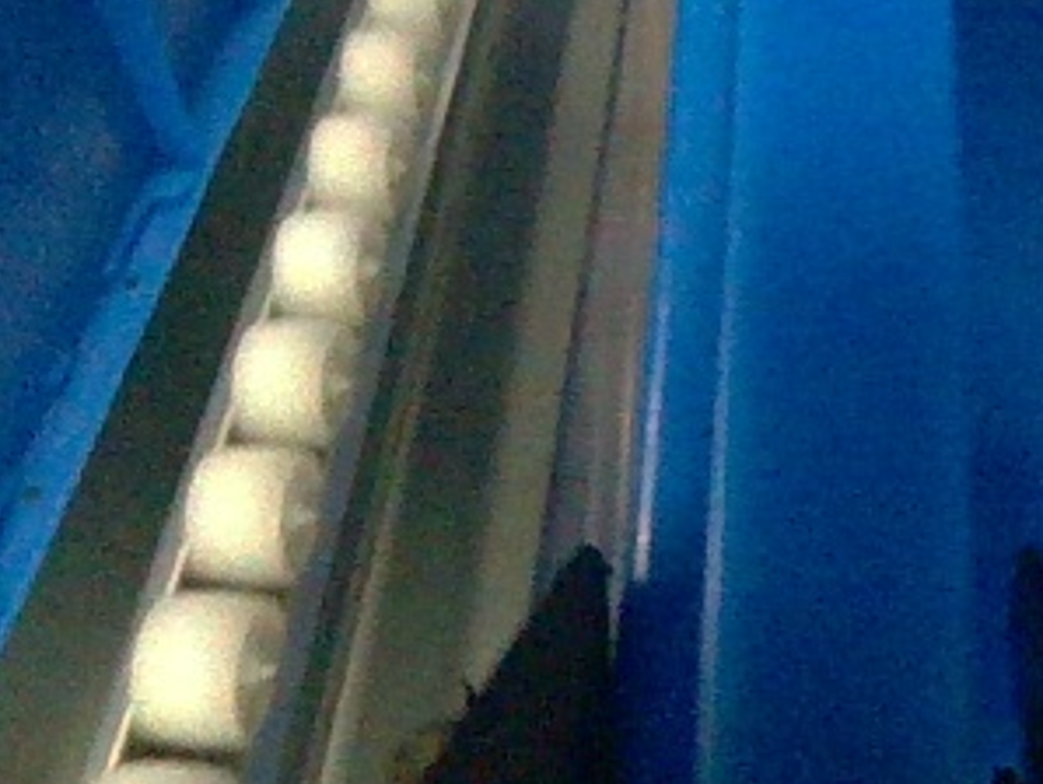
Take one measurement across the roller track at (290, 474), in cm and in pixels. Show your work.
Actual span ≈ 3.4 cm
Endpoints: (196, 444), (345, 493)
Span in pixels = √((345 - 196)² + (493 - 444)²) = 157 px
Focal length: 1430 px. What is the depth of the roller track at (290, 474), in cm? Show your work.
Distance from the camera = focal length · actual span / span in pixels = 1430 · 3.4 / 157 = 31.0 cm
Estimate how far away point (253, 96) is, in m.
0.38
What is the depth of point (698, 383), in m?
0.09
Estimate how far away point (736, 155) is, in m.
0.09
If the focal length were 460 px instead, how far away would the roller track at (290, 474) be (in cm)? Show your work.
Distance from the camera = focal length · actual span / span in pixels = 460 · 3.4 / 157 = 10.0 cm
